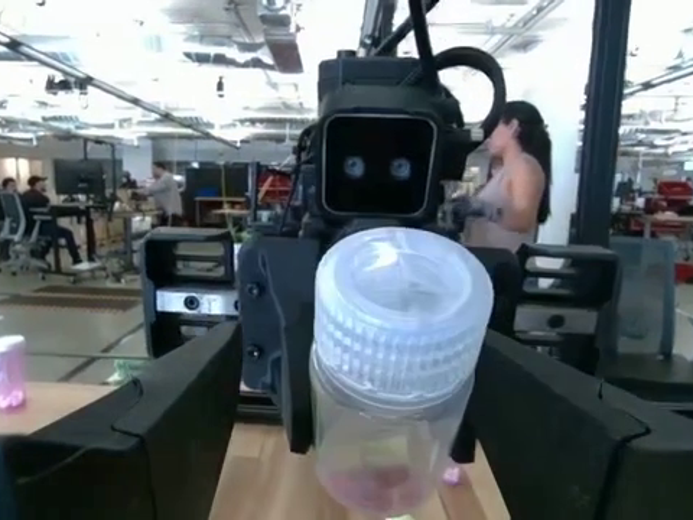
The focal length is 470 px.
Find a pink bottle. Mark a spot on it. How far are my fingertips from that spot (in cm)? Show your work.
Where the fingertips would meet: at (359, 346), depth ≈ 11.0 cm
Pink bottle: at (6, 345), depth ≈ 40.9 cm
Forward = object depth − fingertip depth = 40.9 − 11.0 = 29.9 cm
Right of the fingertips ≈ -28.4 cm
Down from the fingertips ≈ 5.3 cm
Total distance = √(forward² + right² + down²) = √(29.9² + (-28.4)² + 5.3²) = 41.6 cm
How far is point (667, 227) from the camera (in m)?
4.508
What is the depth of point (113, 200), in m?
5.475
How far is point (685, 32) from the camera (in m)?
4.063
